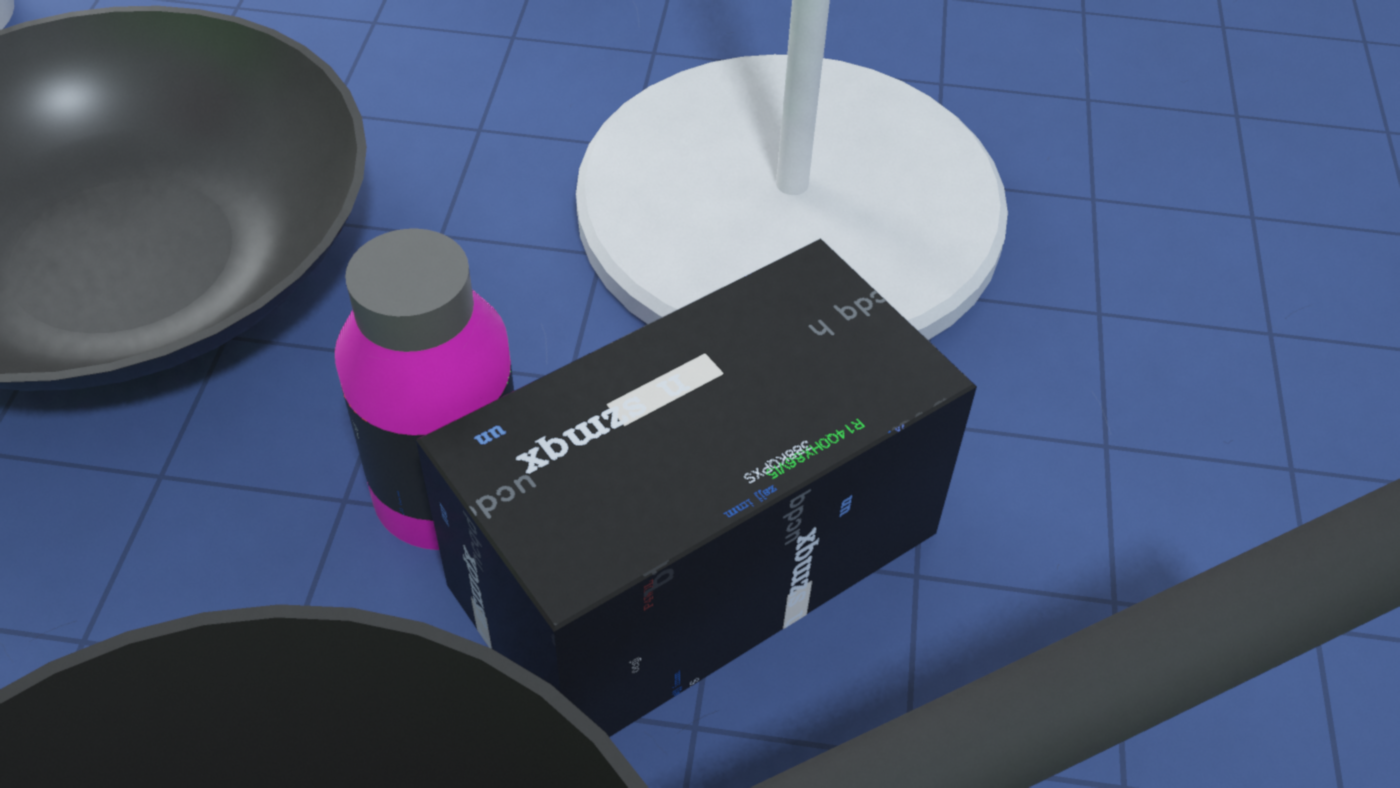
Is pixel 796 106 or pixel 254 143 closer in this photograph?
pixel 796 106

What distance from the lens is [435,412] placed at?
35.9cm

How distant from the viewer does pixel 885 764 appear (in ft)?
0.851

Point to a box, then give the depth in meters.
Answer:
(696, 483), 0.339 meters

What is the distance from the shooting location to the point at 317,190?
0.473 metres

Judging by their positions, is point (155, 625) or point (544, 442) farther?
point (544, 442)

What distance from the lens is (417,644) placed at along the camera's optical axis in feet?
0.934

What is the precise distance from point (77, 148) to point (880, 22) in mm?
305

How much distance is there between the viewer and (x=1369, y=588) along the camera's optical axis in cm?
26.8

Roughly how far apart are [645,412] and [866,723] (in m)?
0.103

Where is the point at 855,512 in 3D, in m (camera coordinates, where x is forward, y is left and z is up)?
(0.368, -0.040, -0.031)

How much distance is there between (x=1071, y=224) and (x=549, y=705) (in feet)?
0.983

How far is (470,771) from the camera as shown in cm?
32.2

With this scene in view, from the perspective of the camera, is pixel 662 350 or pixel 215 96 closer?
pixel 662 350

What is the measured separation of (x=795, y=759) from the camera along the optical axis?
0.369 meters

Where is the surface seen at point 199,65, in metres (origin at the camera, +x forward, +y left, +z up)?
(0.501, 0.177, 0.116)

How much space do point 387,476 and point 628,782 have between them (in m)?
0.148

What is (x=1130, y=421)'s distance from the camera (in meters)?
0.443
